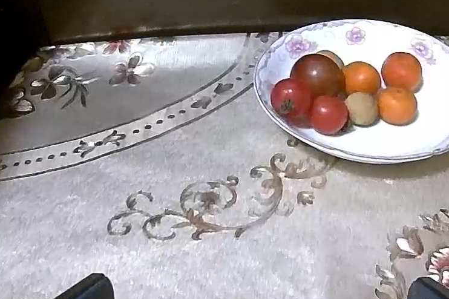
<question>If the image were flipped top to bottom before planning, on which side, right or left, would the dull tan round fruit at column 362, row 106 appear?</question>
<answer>Right</answer>
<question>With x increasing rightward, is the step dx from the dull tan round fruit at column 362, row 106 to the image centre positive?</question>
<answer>No</answer>
